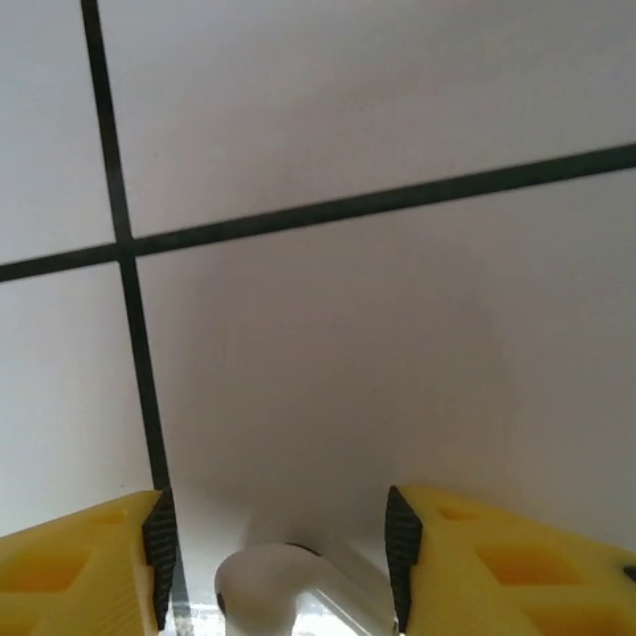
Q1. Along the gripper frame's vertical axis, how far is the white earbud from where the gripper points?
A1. Down by 0.010 meters.

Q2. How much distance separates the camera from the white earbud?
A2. 0.092 meters.

